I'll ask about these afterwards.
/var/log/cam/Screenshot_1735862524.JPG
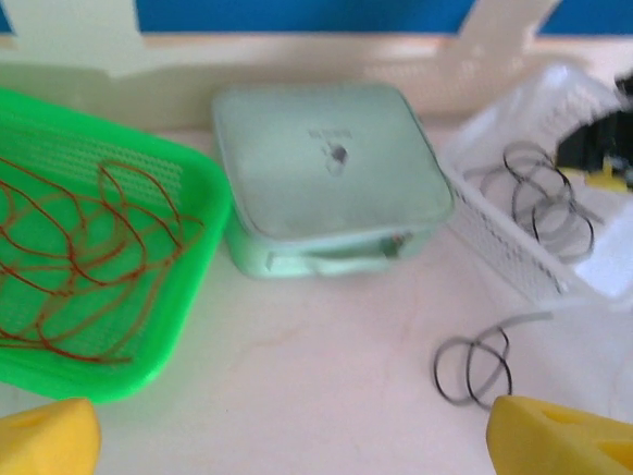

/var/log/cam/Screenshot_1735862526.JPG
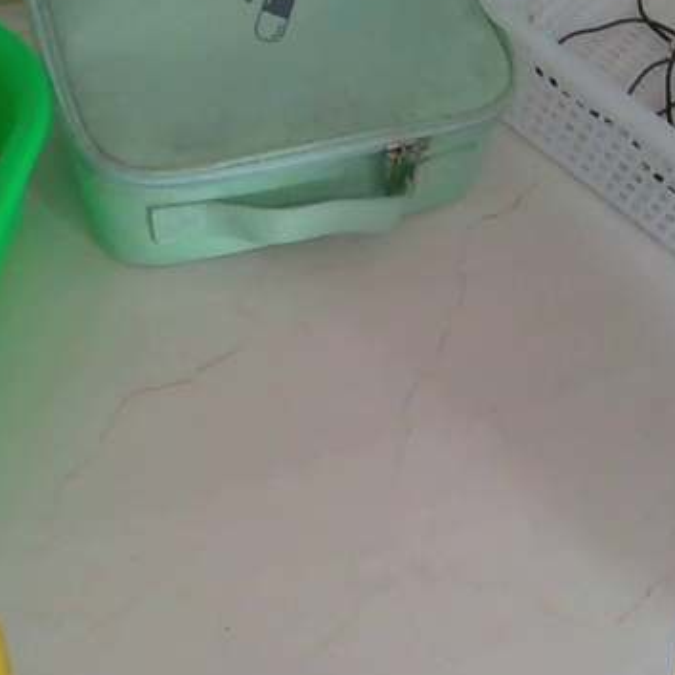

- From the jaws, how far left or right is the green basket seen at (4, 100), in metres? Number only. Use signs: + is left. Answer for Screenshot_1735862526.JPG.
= 0.176
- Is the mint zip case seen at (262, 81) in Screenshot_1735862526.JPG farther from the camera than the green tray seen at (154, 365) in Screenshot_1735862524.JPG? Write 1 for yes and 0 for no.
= 1
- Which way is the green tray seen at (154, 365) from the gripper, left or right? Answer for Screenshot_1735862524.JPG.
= left
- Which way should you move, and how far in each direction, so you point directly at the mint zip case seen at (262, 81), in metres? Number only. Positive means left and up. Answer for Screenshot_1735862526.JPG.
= [0.040, 0.035]
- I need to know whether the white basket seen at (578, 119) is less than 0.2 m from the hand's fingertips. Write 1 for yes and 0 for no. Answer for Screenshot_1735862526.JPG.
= 0
